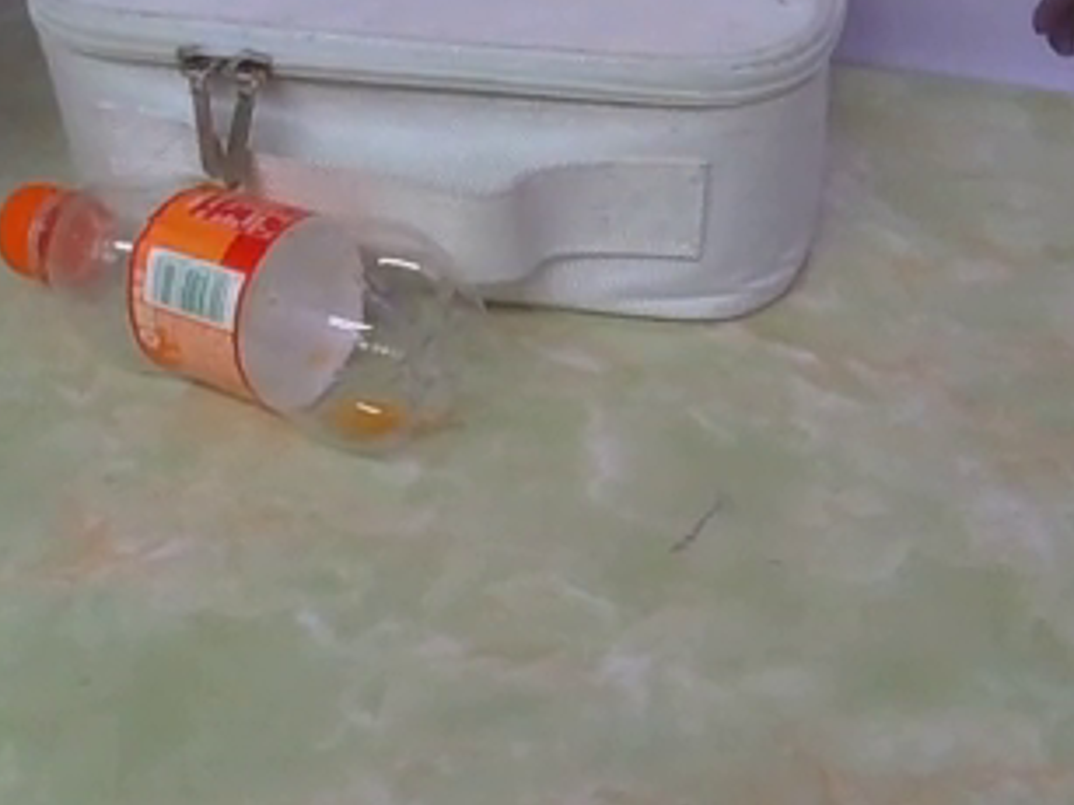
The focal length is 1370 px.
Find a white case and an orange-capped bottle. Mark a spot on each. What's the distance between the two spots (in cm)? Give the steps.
White case: pixel (537, 43), depth ≈ 39.0 cm
Orange-capped bottle: pixel (334, 323), depth ≈ 37.2 cm
Offset across the image ≈ 9.8 cm
Depth offset = 39.0 - 37.2 = 1.8 cm
Straight-line distance = √(offset across the image² + depth offset²) = √(9.8² + 1.8²) = 10.0 cm
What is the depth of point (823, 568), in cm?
36.3
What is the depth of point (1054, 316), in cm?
45.3
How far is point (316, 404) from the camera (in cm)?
38.3
